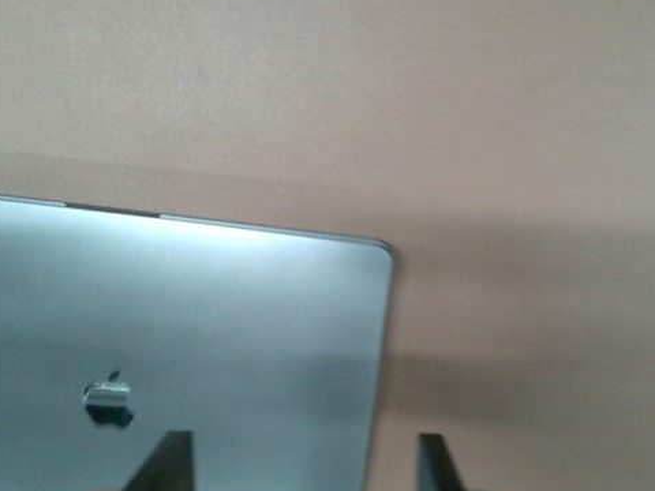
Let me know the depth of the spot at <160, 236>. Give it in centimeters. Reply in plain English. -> The spot at <160, 236> sits about 28.5 centimeters away.
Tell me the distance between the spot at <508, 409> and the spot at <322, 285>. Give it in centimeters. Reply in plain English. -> Estimated: 12.9 centimeters.
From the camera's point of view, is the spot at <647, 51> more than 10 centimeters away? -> yes
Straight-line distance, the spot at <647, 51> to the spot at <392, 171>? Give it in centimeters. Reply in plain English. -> roughly 13.8 centimeters
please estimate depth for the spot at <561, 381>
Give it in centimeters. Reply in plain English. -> Looks like 29.0 centimeters.
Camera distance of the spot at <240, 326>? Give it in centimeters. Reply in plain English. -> I'd estimate 29.0 centimeters.
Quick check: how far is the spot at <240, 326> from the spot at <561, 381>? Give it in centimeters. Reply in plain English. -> I'd say 18.2 centimeters.
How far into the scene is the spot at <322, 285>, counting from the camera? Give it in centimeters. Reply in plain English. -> 28.2 centimeters.
